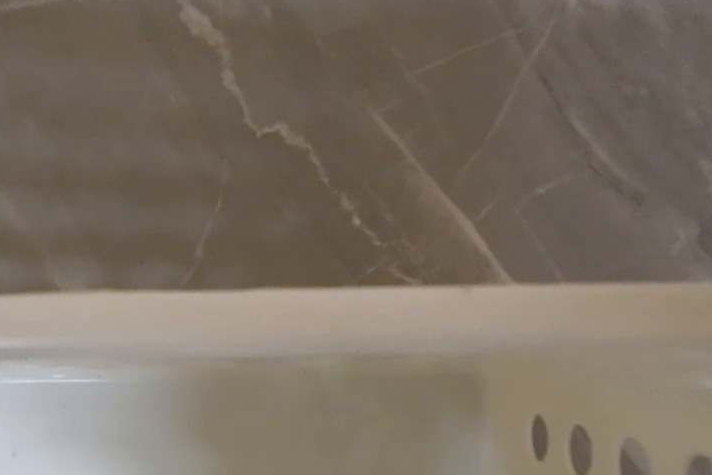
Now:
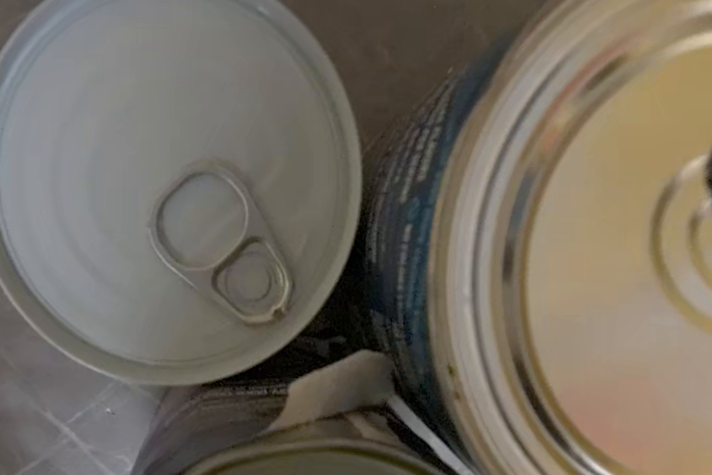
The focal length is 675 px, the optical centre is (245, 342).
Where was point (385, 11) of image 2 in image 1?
out of view
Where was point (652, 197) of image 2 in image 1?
out of view
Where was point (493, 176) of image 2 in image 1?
moved
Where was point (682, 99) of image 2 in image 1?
out of view
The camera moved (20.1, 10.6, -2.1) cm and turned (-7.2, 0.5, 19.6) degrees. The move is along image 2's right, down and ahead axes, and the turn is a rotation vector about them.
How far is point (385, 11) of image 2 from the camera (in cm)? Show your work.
Match in image 1: out of view, so can't triangulate
Depth ≈ 18.7 cm
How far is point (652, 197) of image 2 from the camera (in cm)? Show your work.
Match in image 1: out of view, so can't triangulate
Depth ≈ 8.9 cm
